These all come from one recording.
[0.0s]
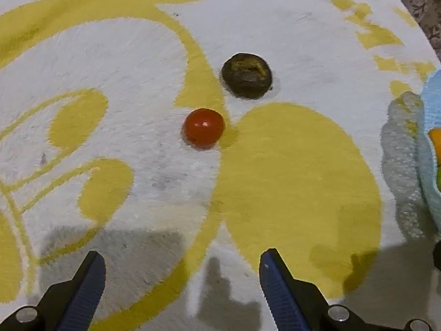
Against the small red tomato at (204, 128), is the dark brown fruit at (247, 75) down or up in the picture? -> up
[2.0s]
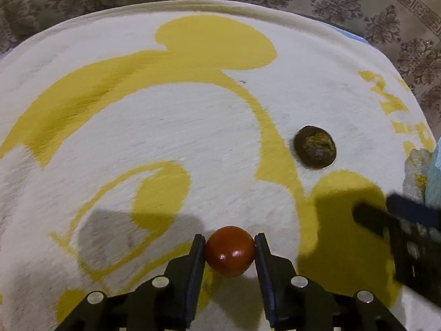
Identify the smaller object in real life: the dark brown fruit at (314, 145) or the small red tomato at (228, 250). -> small red tomato
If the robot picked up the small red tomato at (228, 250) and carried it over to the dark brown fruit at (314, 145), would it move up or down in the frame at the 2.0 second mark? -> up
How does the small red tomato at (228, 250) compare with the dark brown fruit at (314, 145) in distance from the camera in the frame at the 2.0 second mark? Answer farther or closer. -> closer
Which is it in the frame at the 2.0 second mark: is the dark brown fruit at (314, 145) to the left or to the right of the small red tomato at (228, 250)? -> right
